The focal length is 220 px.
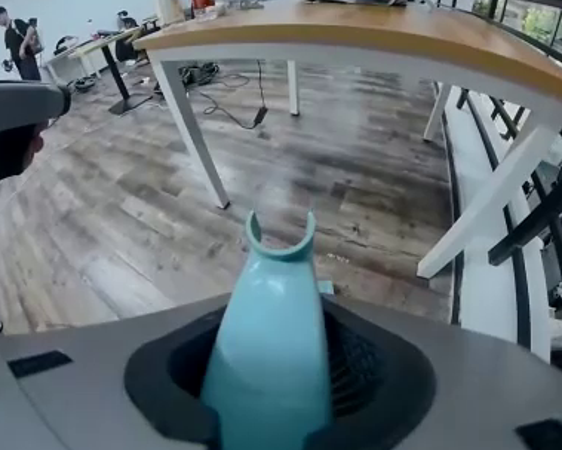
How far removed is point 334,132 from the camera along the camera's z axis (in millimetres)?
1325

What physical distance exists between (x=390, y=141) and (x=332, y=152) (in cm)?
39.4

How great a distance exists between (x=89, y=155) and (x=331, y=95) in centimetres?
209.4

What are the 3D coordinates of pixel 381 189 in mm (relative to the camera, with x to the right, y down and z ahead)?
(499, -165, 1040)

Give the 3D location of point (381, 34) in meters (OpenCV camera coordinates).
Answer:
(0.149, -0.270, 0.236)

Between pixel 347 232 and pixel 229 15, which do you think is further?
pixel 347 232

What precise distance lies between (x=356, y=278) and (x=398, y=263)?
18.3 cm

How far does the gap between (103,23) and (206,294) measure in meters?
5.508

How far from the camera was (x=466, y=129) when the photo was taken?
114.2 cm

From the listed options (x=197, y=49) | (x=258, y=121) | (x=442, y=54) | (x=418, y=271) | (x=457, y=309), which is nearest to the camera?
(x=442, y=54)

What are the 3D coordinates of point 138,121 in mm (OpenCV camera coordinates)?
(-1305, -889, 1691)

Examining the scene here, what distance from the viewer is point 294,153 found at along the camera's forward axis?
48.85 inches

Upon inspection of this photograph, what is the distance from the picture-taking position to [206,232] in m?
0.997

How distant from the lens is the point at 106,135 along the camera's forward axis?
5.310ft

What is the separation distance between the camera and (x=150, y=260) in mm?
937

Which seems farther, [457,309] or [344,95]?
[344,95]

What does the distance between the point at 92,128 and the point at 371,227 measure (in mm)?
2634

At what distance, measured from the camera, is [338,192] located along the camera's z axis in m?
1.055

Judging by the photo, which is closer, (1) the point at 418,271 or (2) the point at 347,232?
(1) the point at 418,271

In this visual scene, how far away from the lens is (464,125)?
1172mm

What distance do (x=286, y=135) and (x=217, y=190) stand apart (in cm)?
65.0

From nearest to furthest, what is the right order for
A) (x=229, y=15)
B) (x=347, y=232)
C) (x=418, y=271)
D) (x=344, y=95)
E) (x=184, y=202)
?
1. (x=229, y=15)
2. (x=418, y=271)
3. (x=347, y=232)
4. (x=184, y=202)
5. (x=344, y=95)

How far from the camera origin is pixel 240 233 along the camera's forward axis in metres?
0.977
